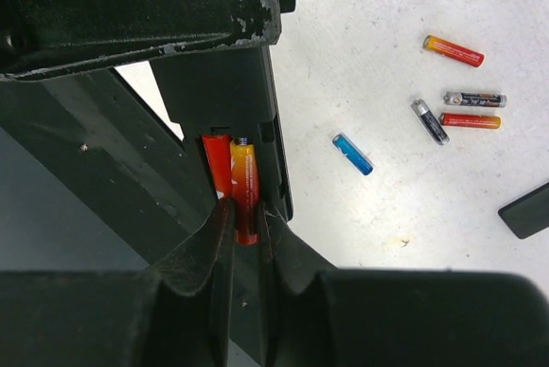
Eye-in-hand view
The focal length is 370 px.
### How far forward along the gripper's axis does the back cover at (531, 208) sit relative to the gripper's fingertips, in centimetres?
9.3 cm

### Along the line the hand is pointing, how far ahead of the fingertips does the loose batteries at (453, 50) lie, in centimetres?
15.3 cm

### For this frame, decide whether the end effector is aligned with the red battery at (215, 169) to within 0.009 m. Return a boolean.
false

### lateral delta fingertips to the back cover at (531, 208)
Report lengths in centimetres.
24.7 cm to the right

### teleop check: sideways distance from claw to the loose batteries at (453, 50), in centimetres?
15.0 cm to the right

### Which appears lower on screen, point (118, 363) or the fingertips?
point (118, 363)

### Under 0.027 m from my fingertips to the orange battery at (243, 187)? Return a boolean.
true

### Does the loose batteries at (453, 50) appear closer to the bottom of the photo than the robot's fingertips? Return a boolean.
false

